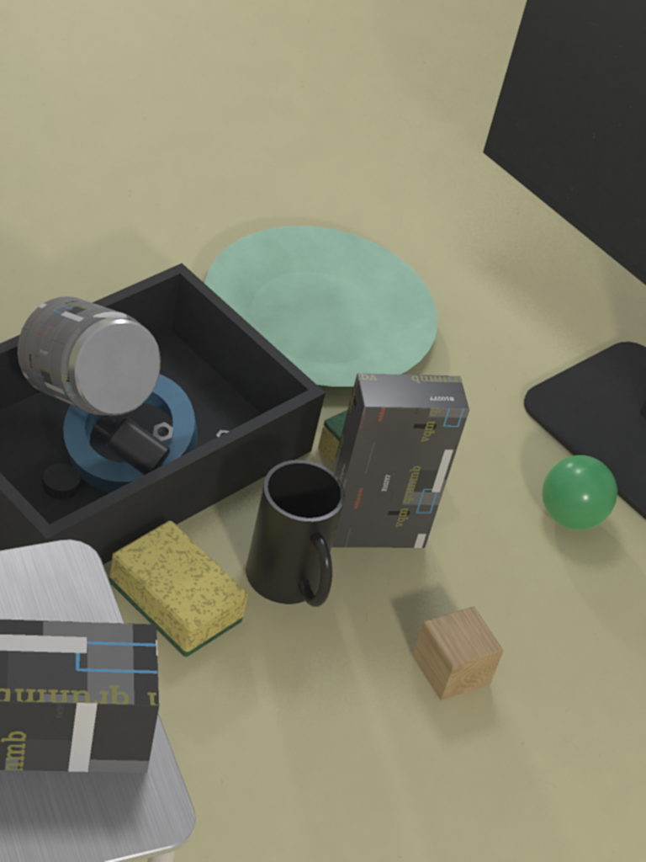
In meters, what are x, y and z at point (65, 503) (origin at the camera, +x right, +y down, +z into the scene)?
(-0.219, 0.062, 1.546)

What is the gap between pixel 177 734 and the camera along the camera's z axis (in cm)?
140.7

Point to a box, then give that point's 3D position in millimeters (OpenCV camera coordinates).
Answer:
(397, 457), at (61, 22, 1493)

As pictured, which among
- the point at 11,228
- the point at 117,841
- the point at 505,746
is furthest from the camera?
the point at 11,228

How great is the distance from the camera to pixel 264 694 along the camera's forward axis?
1.45m

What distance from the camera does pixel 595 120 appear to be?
1624mm

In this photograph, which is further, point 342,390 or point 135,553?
point 342,390

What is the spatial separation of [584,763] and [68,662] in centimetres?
48.5

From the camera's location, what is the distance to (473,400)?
1.73 m

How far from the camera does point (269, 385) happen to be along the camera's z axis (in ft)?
5.35

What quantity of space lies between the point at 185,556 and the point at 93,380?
0.16 meters

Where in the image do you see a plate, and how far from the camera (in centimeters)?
(328, 301), 178.3 centimeters

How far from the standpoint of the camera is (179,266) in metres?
1.67

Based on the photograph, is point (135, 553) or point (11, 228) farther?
point (11, 228)

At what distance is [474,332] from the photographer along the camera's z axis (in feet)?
5.89

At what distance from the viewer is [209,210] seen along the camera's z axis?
1.86 metres

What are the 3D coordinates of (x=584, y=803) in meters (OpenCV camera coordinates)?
(0.205, 0.292, 1.427)

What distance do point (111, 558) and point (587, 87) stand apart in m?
0.59

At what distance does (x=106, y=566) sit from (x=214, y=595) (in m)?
0.11
